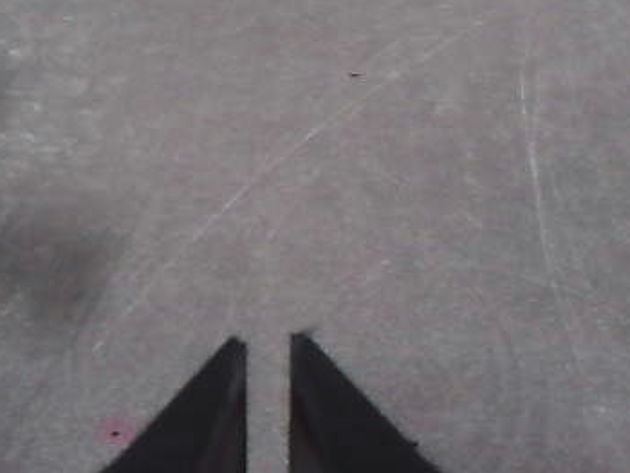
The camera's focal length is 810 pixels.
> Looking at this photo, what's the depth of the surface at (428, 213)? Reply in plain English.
Its depth is about 35.4 cm.
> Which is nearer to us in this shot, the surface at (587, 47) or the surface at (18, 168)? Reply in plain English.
The surface at (18, 168) is nearer.
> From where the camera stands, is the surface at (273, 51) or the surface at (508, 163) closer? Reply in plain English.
The surface at (508, 163) is nearer the lens.
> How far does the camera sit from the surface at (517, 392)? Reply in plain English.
Maybe 28.2 cm.
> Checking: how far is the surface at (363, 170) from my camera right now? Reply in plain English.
37.6 cm from the camera.
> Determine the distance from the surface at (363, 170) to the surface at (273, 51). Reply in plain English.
It's about 12.6 cm.
